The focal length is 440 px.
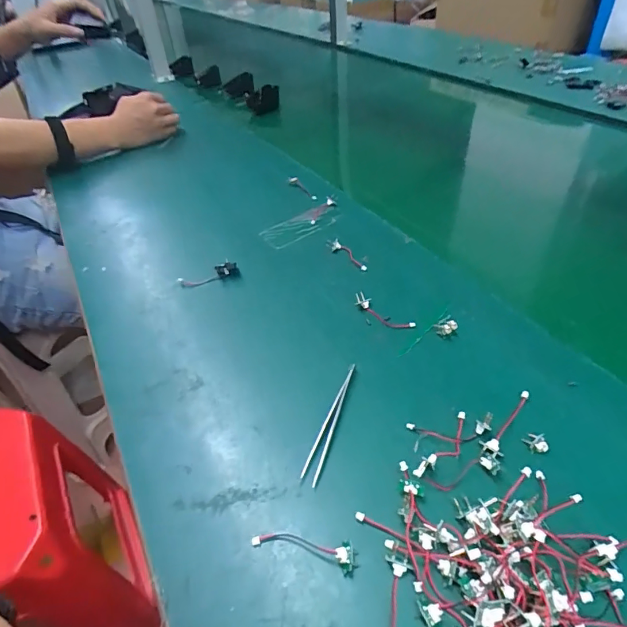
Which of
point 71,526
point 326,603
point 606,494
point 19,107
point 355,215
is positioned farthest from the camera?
point 19,107

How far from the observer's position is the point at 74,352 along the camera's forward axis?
4.865 ft

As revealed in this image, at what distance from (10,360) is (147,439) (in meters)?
0.966

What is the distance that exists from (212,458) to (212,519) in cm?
4.4

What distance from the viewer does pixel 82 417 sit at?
3.713 ft

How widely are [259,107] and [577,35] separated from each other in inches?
81.90

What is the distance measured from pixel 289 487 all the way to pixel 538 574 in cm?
14.8

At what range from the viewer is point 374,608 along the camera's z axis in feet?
0.775

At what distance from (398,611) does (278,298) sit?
0.286m

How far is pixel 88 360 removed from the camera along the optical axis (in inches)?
59.67

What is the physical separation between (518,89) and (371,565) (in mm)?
1168

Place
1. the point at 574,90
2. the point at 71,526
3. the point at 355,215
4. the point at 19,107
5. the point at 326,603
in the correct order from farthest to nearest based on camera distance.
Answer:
1. the point at 19,107
2. the point at 574,90
3. the point at 71,526
4. the point at 355,215
5. the point at 326,603

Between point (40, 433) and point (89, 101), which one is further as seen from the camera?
point (89, 101)

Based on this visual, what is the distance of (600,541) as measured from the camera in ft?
0.812

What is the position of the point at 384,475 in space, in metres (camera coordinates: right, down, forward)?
(0.046, 0.105, 0.286)

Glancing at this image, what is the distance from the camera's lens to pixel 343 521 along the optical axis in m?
0.269

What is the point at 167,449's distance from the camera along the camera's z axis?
32.1 centimetres

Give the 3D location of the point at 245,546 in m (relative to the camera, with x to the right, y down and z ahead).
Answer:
(-0.041, 0.140, 0.264)

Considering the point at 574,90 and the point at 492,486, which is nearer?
the point at 492,486

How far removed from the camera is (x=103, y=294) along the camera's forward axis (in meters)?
0.491

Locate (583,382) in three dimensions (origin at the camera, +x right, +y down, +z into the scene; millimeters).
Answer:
(210, 53, 340)

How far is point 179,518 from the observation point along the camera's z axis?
28.2 cm

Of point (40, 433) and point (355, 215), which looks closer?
point (355, 215)
